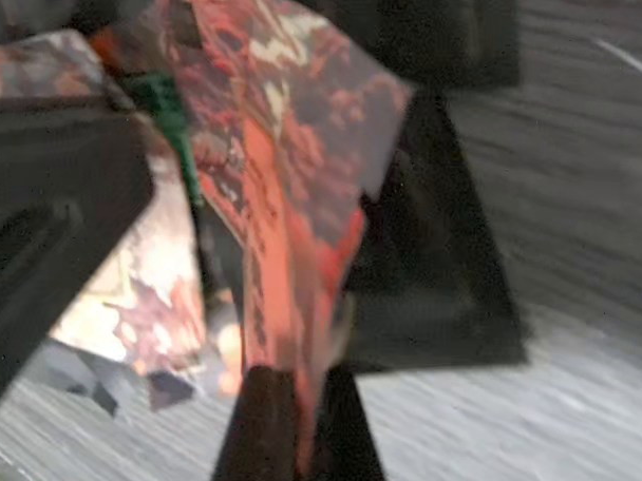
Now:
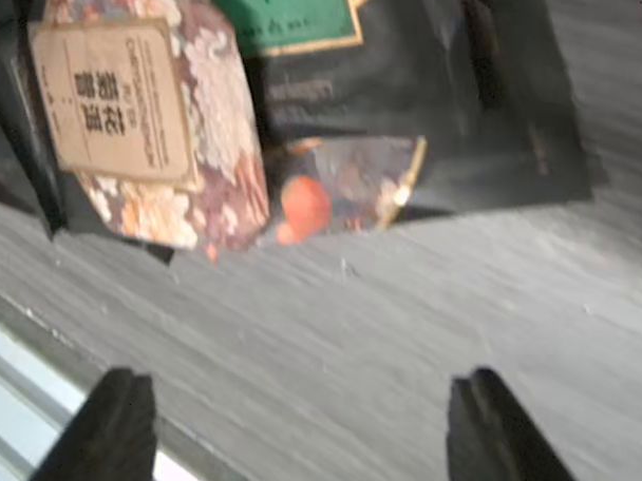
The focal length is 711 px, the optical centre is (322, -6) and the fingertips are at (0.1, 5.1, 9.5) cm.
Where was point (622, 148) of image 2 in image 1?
[556, 303]
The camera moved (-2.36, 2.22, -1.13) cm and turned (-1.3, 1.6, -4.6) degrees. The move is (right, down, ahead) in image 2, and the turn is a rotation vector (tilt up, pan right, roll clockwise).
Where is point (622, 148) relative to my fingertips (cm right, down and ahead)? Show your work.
Same point in image 1: (556, 303)
Lens distortion: small
With the camera's turn undone = (556, 303) rotated by (1.3, -1.6, 4.6) degrees = (508, 298)
Shift in y = 298 - 148 = 150 px
Pixels from centre = 298 - (-6) = 304 px
Depth = (focal length · move down - pixels from centre · move ahead) / shift = (711 · 2.22 - 304 · (-1.13)) / 150 = (1578.42 - (-343.52)) / 150 = 1921.94 / 150 = 12.8 cm
Right of the camera ≈ 5.4 cm
Down from the camera ≈ 2.6 cm
Offset = (right, down, depth) - fingertips = (5.4, 2.6, 12.8) - (0.1, 5.1, 9.5) = (5.3, -2.5, 3.3) cm
Between the fingers? no
